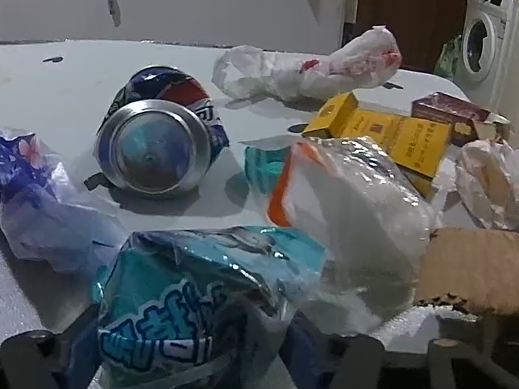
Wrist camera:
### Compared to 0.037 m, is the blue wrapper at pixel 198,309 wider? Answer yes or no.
yes

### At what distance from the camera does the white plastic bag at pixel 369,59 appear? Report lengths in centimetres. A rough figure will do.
I'd estimate 37 cm.

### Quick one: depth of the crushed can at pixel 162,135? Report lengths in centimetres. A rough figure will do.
26 cm or so.

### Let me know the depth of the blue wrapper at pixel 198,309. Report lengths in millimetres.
The camera is 122 mm from the blue wrapper at pixel 198,309.

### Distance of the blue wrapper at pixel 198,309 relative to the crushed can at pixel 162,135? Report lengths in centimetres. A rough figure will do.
My estimate is 15 cm.

